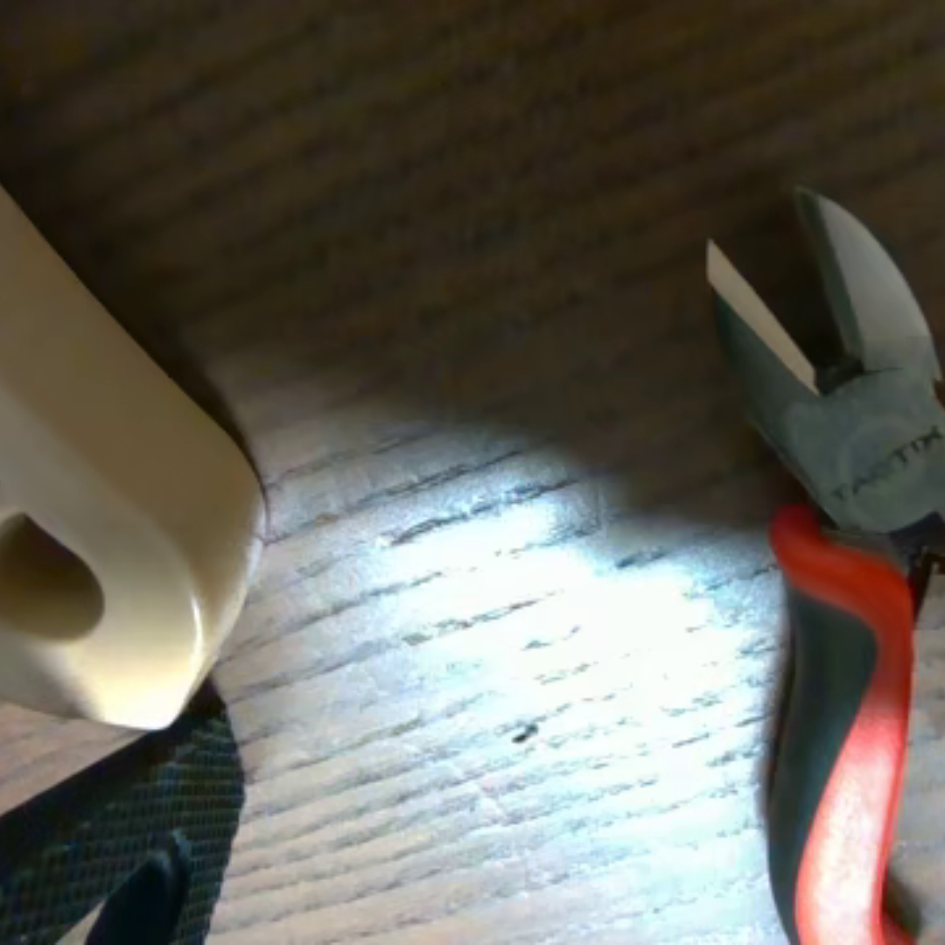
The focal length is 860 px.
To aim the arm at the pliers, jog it 0.028 m right and 0.039 m up.
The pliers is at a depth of 0.071 m.
